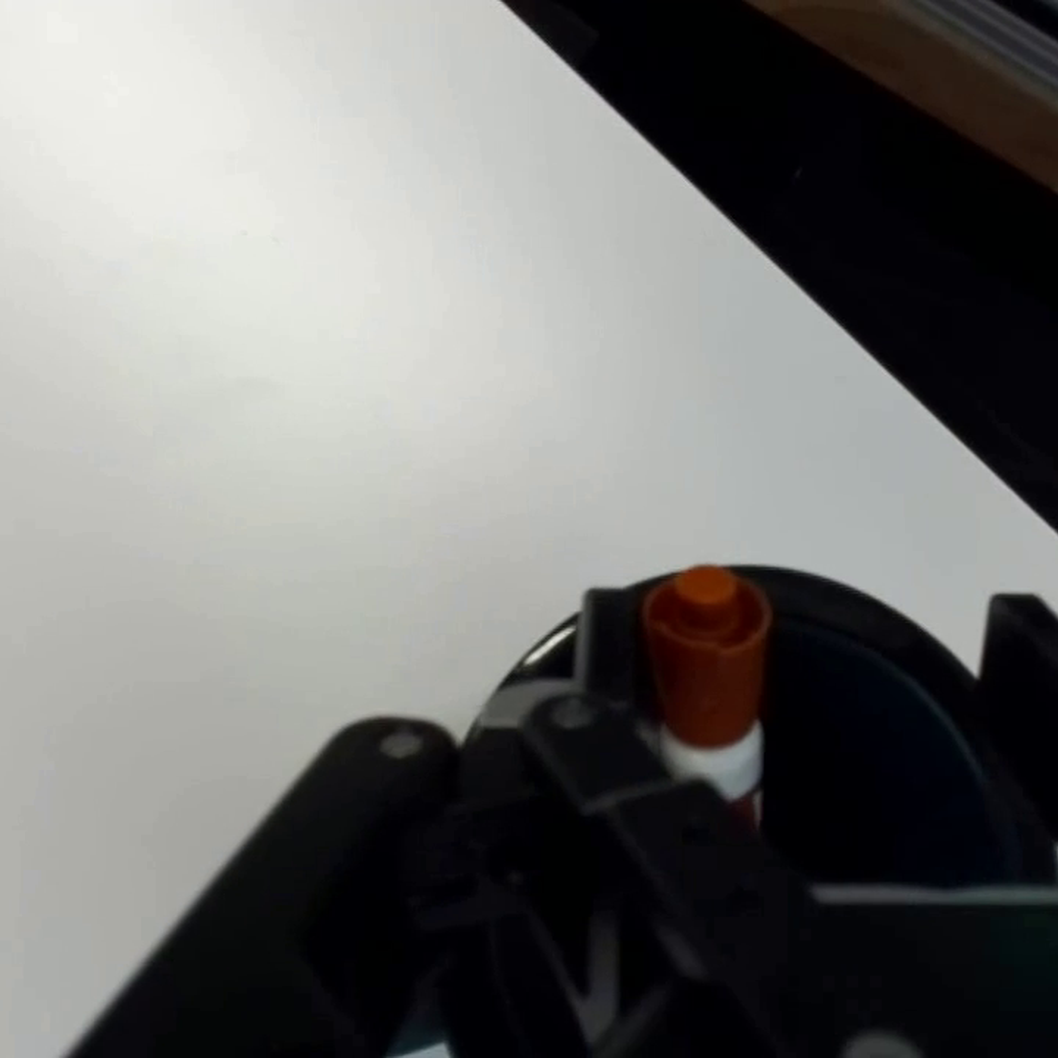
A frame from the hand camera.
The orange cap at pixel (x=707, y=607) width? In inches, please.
0.7 inches
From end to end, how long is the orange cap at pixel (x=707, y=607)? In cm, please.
2.9 centimetres
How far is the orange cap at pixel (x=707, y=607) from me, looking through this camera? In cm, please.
16.1 centimetres
